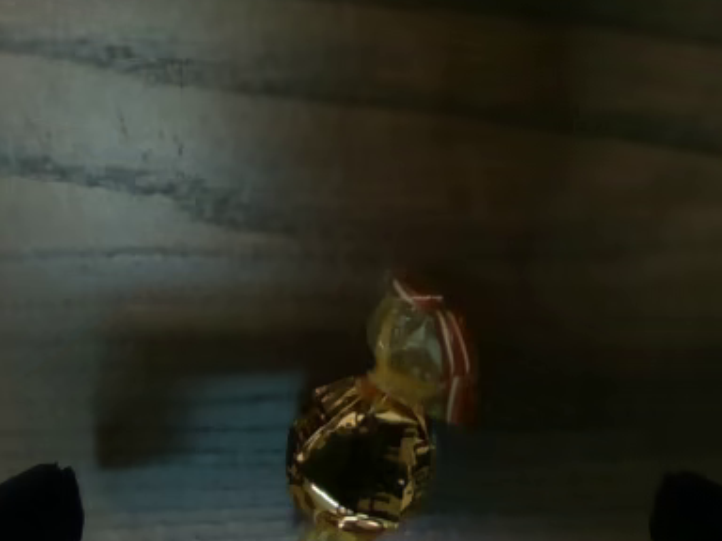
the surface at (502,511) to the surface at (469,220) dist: 5.4cm
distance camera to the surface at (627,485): 10.8cm
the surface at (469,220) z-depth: 9.6cm
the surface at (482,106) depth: 9.1cm
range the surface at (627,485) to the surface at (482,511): 2.6cm
